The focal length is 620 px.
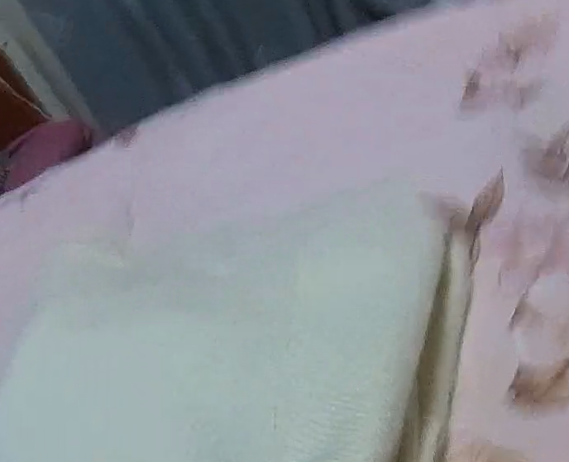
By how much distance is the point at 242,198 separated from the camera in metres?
0.359

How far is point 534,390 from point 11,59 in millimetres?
1664

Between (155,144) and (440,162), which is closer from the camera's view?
(440,162)

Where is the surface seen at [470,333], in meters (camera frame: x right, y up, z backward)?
(0.068, -0.036, -0.214)

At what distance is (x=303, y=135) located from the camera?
0.385m

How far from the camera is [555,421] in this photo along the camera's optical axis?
0.174 m

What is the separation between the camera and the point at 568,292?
21.0 cm

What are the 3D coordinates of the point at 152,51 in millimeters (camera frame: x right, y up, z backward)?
(-326, 460, -1480)

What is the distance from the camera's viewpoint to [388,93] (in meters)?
0.380

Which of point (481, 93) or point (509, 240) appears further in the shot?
point (481, 93)

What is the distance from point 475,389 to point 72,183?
16.24 inches

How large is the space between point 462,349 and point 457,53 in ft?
0.796

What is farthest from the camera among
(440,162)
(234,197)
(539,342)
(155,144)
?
(155,144)

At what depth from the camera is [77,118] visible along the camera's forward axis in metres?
1.631

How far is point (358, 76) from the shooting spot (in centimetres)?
41.5

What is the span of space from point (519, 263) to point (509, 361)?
0.049 metres

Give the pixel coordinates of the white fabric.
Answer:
(193,373)

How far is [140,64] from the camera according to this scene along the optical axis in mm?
1501
